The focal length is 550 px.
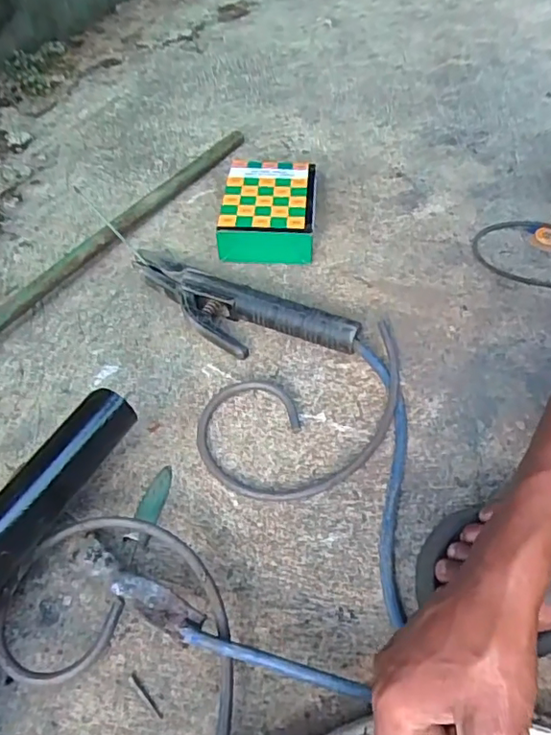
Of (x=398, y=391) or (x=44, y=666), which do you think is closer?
(x=44, y=666)

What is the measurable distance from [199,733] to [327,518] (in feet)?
0.59

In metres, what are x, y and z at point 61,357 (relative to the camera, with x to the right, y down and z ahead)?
(-0.226, -0.011, 0.583)

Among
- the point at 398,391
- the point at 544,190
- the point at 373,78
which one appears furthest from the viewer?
the point at 373,78

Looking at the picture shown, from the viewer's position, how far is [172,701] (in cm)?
38.6

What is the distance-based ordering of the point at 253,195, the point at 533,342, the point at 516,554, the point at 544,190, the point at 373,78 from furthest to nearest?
the point at 373,78, the point at 544,190, the point at 253,195, the point at 533,342, the point at 516,554

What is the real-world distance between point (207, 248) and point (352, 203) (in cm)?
20.9

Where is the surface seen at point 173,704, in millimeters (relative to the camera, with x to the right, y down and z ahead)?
(-71, 235, 385)

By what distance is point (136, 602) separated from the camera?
0.40 m

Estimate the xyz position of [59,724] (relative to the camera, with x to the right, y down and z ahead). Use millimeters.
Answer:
(-149, 246, 379)

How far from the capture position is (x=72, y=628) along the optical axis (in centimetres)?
41.8

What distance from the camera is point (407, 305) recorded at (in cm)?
61.8

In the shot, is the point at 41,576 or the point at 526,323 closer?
the point at 41,576

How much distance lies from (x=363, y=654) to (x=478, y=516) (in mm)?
136

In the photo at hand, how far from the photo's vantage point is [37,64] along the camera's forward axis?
0.97 metres

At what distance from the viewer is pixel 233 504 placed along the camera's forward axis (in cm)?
47.6

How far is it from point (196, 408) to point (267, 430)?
74 mm

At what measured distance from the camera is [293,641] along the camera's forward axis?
40.7 cm

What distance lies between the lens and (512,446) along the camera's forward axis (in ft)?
1.66

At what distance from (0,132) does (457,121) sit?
2.370 ft

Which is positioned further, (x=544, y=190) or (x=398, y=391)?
(x=544, y=190)

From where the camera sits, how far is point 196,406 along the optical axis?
1.772 feet

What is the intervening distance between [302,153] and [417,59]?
390mm
